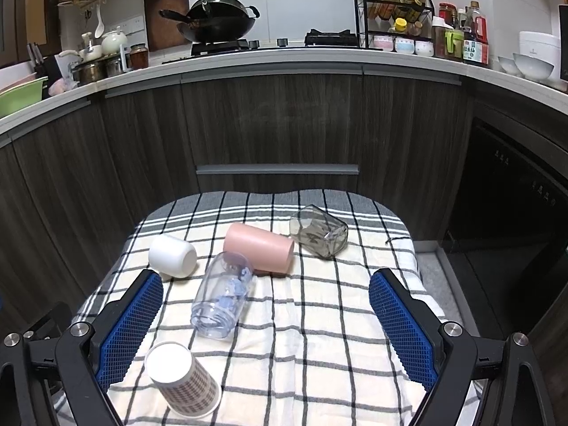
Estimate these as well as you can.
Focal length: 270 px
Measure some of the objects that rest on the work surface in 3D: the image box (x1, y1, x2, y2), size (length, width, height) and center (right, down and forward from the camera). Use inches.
patterned paper cup: [144, 342, 221, 418]; [2.3, 2.3, 3.7]; [-4.0, 7.5, 9.6] in
clear plastic bottle: [190, 252, 253, 339]; [4.5, 2.3, 2.6]; [-3.1, 4.9, 14.6] in

